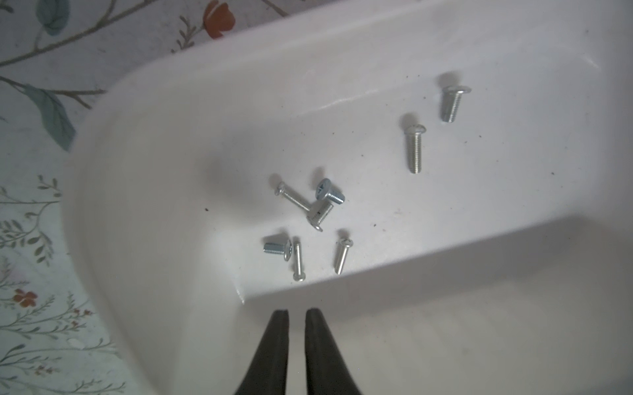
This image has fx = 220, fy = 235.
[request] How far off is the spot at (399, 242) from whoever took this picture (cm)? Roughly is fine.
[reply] 13 cm
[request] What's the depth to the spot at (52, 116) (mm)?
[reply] 113 mm
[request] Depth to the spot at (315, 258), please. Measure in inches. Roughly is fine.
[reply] 5 in
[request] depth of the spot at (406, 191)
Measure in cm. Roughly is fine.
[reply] 12 cm
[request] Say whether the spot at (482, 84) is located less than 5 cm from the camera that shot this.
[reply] no
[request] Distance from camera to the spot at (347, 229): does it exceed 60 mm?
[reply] yes
